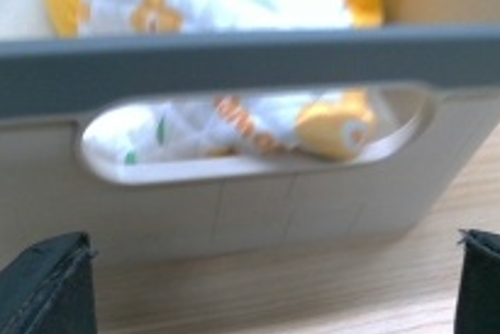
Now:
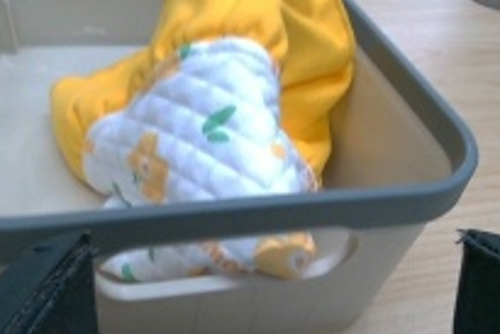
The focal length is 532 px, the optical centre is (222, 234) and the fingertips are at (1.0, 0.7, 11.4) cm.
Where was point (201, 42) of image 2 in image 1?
out of view
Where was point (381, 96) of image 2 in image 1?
out of view
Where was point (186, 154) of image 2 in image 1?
out of view
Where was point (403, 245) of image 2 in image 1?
[491, 119]
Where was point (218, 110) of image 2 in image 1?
out of view
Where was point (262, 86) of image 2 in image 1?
out of view
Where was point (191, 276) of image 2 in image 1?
[211, 157]
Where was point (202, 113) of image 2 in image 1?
out of view
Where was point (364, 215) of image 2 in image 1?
[447, 67]
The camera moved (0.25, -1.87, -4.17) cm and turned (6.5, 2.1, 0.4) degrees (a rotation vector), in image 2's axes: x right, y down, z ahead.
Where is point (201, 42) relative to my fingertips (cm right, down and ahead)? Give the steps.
Match in image 1: out of view, so can't triangulate
Estimated depth: about 19.7 cm
Right of the camera = (x - centre x) * depth / focal length = (201 - 222) * 19.7 / 532 = -0.8 cm
Down from the camera = (y - centre y) * depth / focal length = (42 - 234) * 19.7 / 532 = -7.1 cm
Offset = (right, down, depth) - fingertips = (-0.8, -7.1, 19.7) - (1.0, 0.7, 11.4) = (-1.8, -7.8, 8.3) cm
Would the fingertips close on that exact spot? no
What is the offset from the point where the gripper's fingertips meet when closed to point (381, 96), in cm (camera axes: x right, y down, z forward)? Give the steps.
Match in image 1: out of view, so can't triangulate
Estimated depth: about 23.9 cm
Right of the camera = (x - centre x) * depth / focal length = (381 - 222) * 23.9 / 532 = 7.1 cm
Down from the camera = (y - centre y) * depth / focal length = (96 - 234) * 23.9 / 532 = -6.2 cm
Offset = (right, down, depth) - fingertips = (7.1, -6.2, 23.9) - (1.0, 0.7, 11.4) = (6.1, -6.9, 12.5) cm
Would the fingertips close on that exact spot? no
